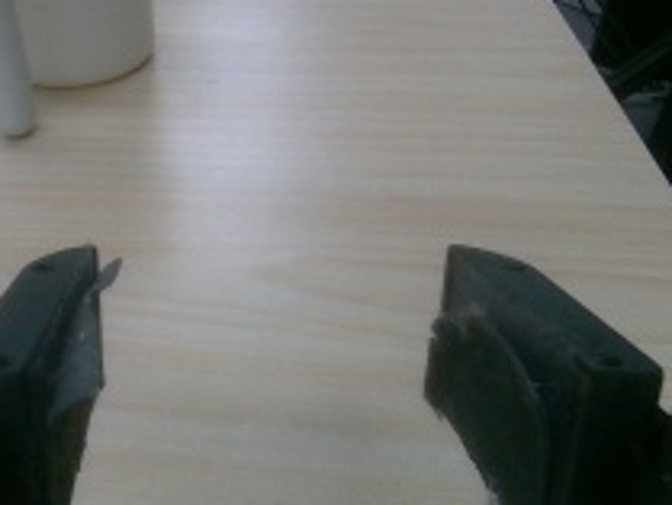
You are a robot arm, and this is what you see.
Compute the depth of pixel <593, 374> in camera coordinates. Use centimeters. About 7.4 cm.
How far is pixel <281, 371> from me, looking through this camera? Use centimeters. About 17.6 cm.
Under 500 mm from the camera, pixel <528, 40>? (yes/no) Yes.
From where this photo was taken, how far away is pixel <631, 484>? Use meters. About 0.078 m.
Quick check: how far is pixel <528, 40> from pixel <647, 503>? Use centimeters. About 28.8 cm.
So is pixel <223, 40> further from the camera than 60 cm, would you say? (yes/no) No.
